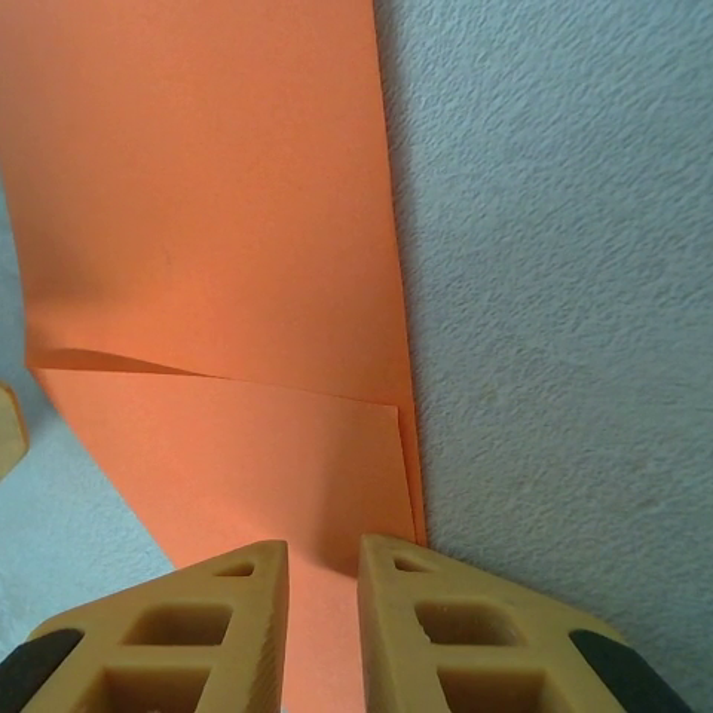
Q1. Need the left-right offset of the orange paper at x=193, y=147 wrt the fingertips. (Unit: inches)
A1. 0.8in left, approximately.

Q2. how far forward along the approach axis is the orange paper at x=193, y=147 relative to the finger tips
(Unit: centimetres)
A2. 2.8cm or so.

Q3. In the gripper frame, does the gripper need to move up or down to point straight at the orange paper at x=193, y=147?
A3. Move up.

